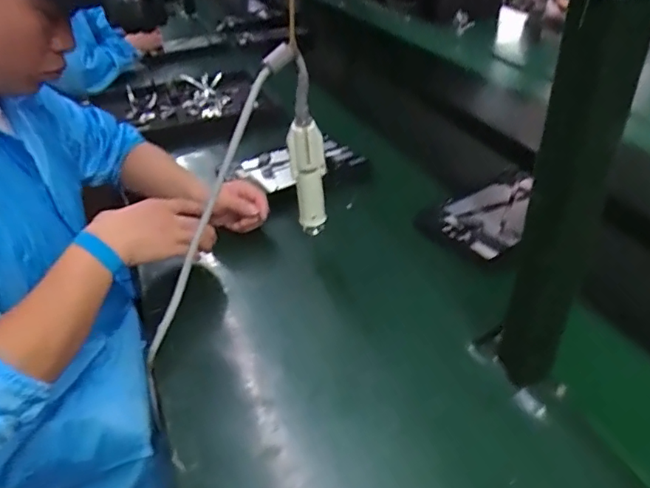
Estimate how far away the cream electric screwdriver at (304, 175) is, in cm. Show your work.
Edges: (295, 117), (312, 234)
Physical span across the line of sight: about 15.3 cm
Apparent span = sqrt((312 - 295)^2 + (234 - 117)^2) = 118 px
Focal length: about 520 px
Distance from the camera = focal length * physical span / apparent span = 520 * 15.3 / 118 = 67.4 cm
